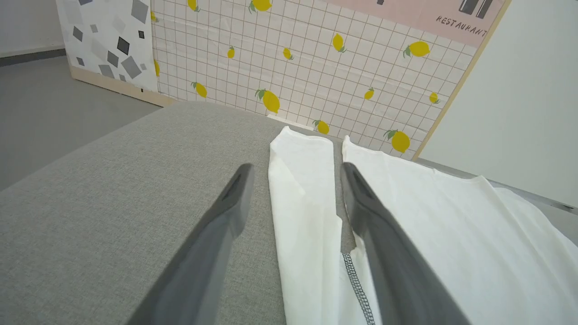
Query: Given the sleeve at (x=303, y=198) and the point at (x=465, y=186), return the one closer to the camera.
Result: The sleeve at (x=303, y=198).
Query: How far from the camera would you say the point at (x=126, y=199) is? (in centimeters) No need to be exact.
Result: 24 centimeters.
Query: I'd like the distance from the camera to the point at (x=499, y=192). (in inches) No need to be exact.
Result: 17 inches.
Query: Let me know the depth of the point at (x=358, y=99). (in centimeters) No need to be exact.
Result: 90 centimeters.
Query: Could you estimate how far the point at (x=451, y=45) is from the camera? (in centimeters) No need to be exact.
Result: 74 centimeters.
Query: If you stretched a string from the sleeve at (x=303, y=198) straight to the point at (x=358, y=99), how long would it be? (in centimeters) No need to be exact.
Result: 72 centimeters.
